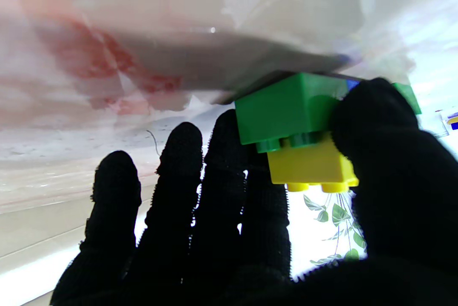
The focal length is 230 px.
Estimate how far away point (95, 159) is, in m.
0.148
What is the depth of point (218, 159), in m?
0.098
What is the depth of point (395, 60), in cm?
9.5
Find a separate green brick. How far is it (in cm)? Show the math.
Location: (285, 111)
Edge pixels: (288, 78), (299, 146)
Apparent span = sqrt((299 - 288)**2 + (146 - 78)**2) = 69 px
Real span ~ 2.4 cm
Depth = focal length * real span / apparent span = 230 * 2.4 / 69 = 8.0 cm
